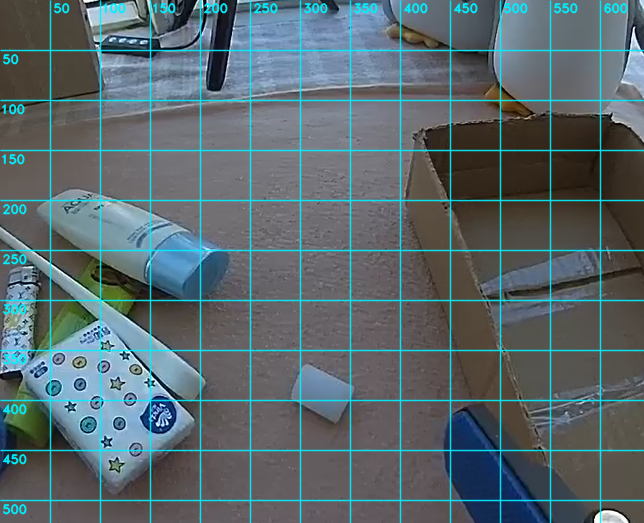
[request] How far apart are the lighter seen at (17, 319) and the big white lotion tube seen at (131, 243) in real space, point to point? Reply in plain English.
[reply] The distance separating the lighter seen at (17, 319) and the big white lotion tube seen at (131, 243) is roughly 9 centimeters.
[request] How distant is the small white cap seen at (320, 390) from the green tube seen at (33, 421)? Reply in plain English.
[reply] The green tube seen at (33, 421) and the small white cap seen at (320, 390) sit about 15 centimeters from each other.
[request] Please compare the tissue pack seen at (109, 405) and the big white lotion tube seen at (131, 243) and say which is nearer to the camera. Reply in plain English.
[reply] Between the tissue pack seen at (109, 405) and the big white lotion tube seen at (131, 243), the one that comes first in depth is the tissue pack.
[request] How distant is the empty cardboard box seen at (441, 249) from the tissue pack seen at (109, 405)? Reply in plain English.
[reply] The empty cardboard box seen at (441, 249) lies at a distance from the tissue pack seen at (109, 405) of about 19 centimeters.
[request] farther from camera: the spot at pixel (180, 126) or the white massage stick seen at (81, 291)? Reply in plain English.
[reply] Between the spot at pixel (180, 126) and the white massage stick seen at (81, 291), the more distant from the lens is the spot at pixel (180, 126).
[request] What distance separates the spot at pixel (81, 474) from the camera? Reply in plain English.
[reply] The photo places the spot at pixel (81, 474) at a depth of 24 centimeters.
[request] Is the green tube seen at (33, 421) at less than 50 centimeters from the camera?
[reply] yes
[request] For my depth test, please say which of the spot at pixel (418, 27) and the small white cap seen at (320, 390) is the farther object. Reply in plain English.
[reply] Of the spot at pixel (418, 27) and the small white cap seen at (320, 390), the one sitting further away is the spot at pixel (418, 27).
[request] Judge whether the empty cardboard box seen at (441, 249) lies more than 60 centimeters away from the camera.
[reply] no
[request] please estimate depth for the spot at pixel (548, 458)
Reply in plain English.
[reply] In camera coordinates, the spot at pixel (548, 458) has a depth of 25 centimeters.
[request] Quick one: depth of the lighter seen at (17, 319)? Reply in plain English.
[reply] The lighter seen at (17, 319) sits 29 centimeters from the camera.
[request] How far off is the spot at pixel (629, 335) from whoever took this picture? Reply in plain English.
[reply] Measured from the camera, the spot at pixel (629, 335) is 29 centimeters away.
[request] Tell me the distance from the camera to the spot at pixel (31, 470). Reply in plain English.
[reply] Looking through the camera, the spot at pixel (31, 470) is about 24 centimeters away.
